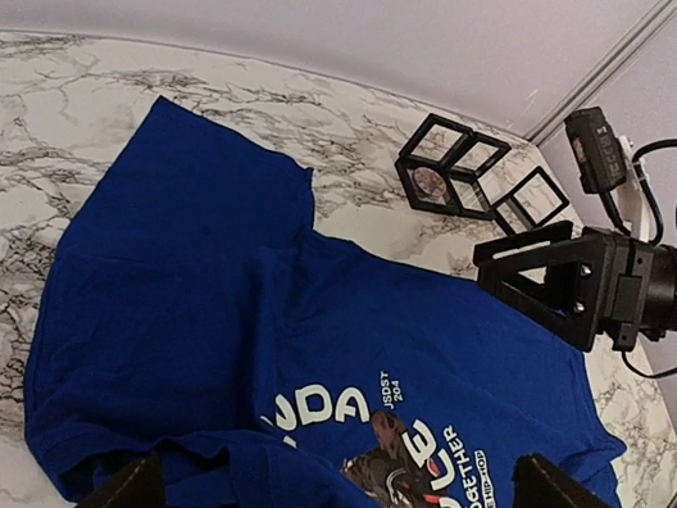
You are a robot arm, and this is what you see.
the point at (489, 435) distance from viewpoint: 34.6 centimetres
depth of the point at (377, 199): 45.3 centimetres
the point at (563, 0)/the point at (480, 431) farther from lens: The point at (563, 0)
